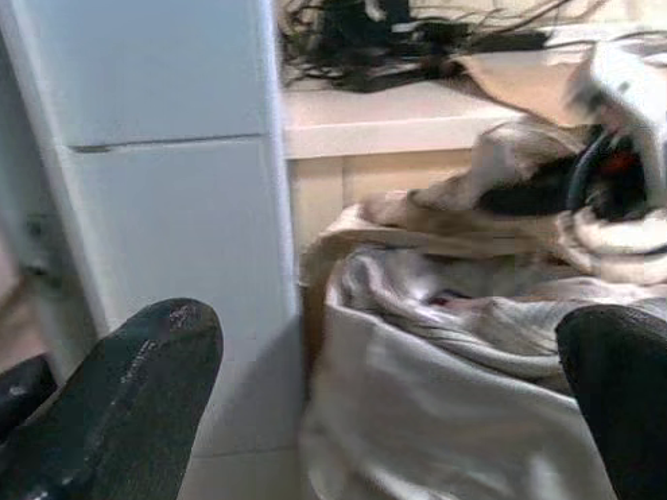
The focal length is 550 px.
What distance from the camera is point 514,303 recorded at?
1.023ft

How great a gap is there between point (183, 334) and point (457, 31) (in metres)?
0.904

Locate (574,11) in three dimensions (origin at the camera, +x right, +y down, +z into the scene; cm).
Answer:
(44.6, -43.9, 101.9)

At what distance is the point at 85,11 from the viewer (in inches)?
11.55

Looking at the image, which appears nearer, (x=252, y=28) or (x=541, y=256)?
(x=252, y=28)

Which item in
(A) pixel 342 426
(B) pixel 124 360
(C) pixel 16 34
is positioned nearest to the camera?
(B) pixel 124 360

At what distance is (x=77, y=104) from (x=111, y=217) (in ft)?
0.227

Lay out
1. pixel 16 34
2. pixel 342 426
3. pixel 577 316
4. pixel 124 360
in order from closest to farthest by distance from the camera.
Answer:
pixel 124 360
pixel 577 316
pixel 16 34
pixel 342 426

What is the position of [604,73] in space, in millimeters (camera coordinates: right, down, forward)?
(145, -94, 294)

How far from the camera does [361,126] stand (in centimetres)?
58.5

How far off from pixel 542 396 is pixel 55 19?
0.322 meters

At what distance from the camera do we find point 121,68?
309 mm

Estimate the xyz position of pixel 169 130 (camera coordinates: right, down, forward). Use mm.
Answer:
(-96, -70, 328)

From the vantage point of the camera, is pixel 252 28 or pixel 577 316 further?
pixel 252 28

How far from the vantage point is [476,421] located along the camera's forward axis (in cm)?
30.4

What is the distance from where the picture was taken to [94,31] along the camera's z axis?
0.978 ft

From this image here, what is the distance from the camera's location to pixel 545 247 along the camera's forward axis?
1.234 ft

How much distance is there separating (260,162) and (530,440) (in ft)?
0.743

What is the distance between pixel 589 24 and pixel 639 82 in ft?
2.796

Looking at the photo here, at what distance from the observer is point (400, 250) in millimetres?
369

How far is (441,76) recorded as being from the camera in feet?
2.710

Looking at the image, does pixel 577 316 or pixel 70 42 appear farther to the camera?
pixel 70 42

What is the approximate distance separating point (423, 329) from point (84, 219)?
0.216 metres
